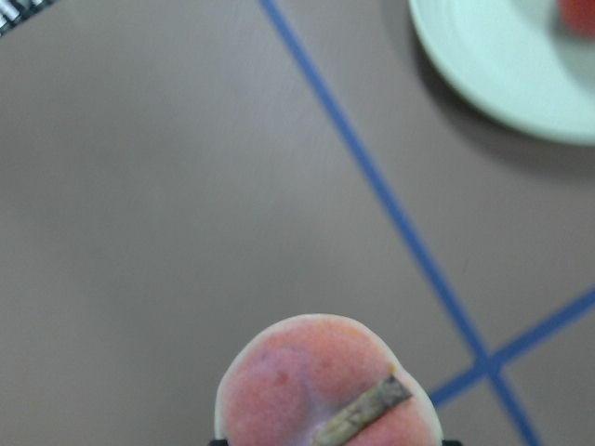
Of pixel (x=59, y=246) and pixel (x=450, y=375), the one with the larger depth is pixel (x=59, y=246).
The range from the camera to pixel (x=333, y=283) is 29.0 centimeters.
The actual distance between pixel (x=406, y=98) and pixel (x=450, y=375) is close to 18.9 centimeters.
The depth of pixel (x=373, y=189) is 30.2 centimeters.
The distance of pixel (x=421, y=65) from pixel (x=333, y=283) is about 16.8 centimeters.
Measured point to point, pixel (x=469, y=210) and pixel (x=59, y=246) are 29.8 centimeters apart.
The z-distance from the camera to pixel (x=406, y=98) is 30.3 centimeters.
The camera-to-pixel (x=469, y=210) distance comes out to 28.6 centimeters.
